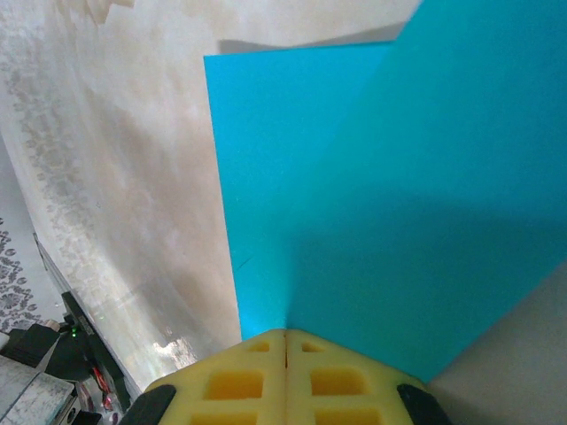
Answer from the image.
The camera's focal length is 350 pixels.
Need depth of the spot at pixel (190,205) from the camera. About 11.4 centimeters
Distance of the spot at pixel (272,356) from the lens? About 7.4 centimeters
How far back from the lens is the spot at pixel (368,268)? About 6.9 centimeters
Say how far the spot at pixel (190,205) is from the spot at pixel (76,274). About 32.5 centimeters
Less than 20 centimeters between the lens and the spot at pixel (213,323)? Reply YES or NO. YES
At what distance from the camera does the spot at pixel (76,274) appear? About 36.9 centimeters
